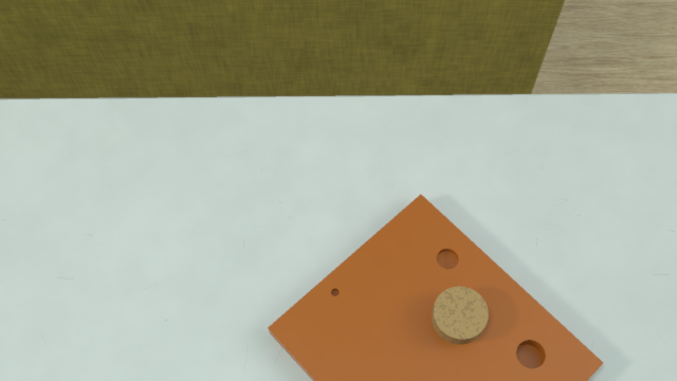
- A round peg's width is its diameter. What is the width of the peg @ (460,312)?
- 36 mm
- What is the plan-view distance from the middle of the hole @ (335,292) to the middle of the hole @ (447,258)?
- 81 mm
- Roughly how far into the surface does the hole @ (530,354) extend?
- 11 mm
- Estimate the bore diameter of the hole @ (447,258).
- 15 mm
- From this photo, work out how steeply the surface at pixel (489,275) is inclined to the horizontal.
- 0 degrees
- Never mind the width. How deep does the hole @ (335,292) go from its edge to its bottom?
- 4 mm
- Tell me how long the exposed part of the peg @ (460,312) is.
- 13 mm
